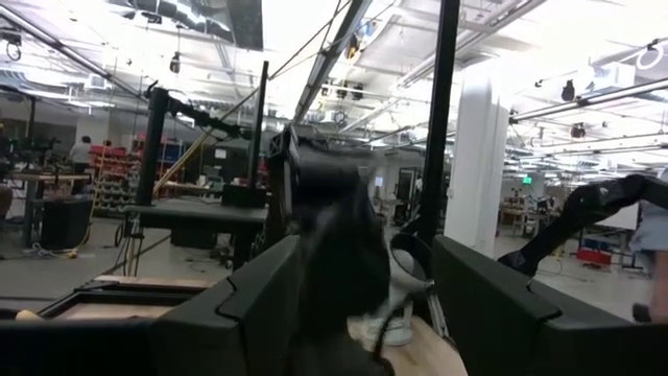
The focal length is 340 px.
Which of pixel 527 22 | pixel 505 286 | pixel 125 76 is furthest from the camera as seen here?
pixel 125 76

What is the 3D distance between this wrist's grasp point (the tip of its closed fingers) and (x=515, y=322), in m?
0.052

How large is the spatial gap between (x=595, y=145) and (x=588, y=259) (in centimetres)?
171.2

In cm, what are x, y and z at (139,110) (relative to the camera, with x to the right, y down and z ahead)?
(-280.7, -114.9, 476.1)

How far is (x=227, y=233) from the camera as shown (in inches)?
42.63

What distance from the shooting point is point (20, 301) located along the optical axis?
247.7 centimetres

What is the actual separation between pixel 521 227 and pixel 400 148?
2.267 meters

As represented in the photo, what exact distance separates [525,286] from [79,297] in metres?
0.830

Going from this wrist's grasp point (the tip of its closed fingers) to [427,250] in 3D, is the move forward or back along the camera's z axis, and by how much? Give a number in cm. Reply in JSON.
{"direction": "forward", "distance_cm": 56.5}

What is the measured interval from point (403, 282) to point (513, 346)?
56.1 centimetres

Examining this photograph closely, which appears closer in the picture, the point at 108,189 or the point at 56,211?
the point at 56,211

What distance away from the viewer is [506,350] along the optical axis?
6.7 centimetres

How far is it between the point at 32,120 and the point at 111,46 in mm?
1539

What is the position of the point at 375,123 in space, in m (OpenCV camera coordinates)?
(0.581, -1.026, 5.157)

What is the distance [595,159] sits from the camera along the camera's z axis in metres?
5.054

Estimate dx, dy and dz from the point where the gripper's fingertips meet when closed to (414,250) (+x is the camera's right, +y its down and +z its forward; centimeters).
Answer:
(14.5, 9.8, 56.5)

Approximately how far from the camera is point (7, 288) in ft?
8.639

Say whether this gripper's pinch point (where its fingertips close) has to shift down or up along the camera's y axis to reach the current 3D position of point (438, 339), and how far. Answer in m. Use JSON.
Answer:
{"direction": "down", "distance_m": 0.280}

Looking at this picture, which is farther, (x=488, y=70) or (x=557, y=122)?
(x=557, y=122)

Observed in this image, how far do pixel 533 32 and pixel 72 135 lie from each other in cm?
592.7

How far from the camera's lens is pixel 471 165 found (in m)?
3.927

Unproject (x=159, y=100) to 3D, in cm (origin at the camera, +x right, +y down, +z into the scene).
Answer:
(-57.8, -29.3, 109.1)

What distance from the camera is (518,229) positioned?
5251 mm

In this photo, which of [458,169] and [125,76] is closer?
[458,169]

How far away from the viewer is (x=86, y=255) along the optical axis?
357.8cm

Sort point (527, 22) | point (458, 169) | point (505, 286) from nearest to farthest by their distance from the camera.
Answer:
1. point (505, 286)
2. point (527, 22)
3. point (458, 169)

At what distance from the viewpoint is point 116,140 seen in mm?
4767
